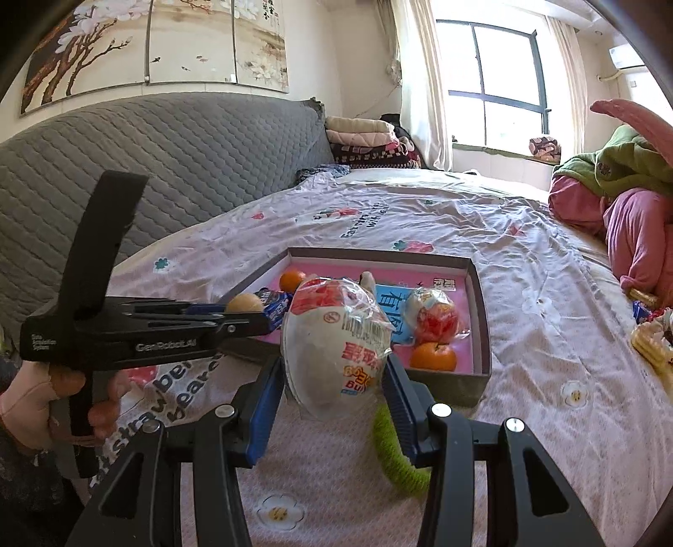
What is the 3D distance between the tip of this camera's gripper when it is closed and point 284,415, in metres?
0.095

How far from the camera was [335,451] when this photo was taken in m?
0.159

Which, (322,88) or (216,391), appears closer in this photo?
(216,391)

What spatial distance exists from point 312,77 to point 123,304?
2555 mm

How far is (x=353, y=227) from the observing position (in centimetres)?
56.7

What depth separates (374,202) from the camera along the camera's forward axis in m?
0.728

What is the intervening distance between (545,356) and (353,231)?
0.442 metres

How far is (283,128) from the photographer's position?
1.224m

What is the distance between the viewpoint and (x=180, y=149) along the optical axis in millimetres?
700

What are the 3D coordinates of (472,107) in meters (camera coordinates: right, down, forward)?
(1.744, -2.350, 2.256)

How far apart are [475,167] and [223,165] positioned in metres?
2.500

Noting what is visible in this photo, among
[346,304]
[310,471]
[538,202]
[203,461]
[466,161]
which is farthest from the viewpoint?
[466,161]

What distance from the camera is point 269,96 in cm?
135.7

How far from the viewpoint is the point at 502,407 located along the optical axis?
0.545 feet

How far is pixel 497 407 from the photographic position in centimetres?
16.8

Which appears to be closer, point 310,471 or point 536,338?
point 310,471

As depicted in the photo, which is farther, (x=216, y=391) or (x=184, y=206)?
(x=184, y=206)

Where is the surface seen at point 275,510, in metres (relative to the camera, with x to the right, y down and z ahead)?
(-0.039, 0.142, 0.123)

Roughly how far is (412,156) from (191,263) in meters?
2.011

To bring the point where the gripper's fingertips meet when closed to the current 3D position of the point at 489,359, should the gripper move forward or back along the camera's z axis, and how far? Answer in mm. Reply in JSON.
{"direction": "forward", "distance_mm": 43}

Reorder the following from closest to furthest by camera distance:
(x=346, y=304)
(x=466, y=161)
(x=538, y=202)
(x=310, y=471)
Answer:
(x=346, y=304) → (x=310, y=471) → (x=538, y=202) → (x=466, y=161)

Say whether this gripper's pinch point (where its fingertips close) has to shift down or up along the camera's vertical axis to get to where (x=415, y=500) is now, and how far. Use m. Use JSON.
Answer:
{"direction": "down", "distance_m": 0.092}

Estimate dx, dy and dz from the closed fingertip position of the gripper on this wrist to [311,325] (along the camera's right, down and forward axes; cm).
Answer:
(-1.0, -2.4, -2.5)

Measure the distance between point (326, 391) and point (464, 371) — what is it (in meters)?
0.158

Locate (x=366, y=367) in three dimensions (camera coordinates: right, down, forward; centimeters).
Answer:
(1.3, 3.0, 10.2)

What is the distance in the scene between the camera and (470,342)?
23.2 centimetres

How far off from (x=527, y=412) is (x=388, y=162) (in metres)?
1.928
